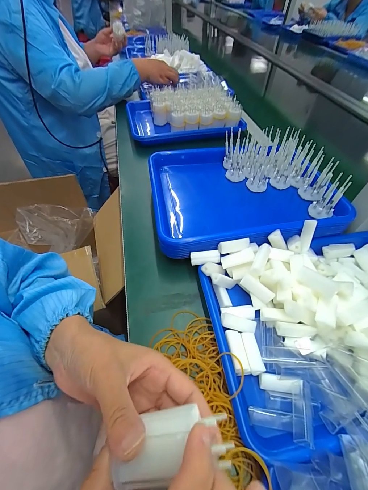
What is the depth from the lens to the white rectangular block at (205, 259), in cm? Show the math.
Edges: (190, 259), (220, 256)
Physical span parallel to the image plane ≈ 4.7 cm
Apparent span = √((220 - 190)² + (259 - 256)²) = 30 px
Focal length ≈ 220 px
Distance from the camera = focal length × physical span / apparent span = 220 × 4.7 / 30 = 34.5 cm
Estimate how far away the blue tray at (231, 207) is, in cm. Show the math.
Edges: (156, 231), (352, 206)
Physical span parallel to the image plane ≈ 38.3 cm
Apparent span = √((352 - 156)² + (231 - 206)²) = 198 px
Distance from the camera = focal length × physical span / apparent span = 220 × 38.3 / 198 = 42.6 cm
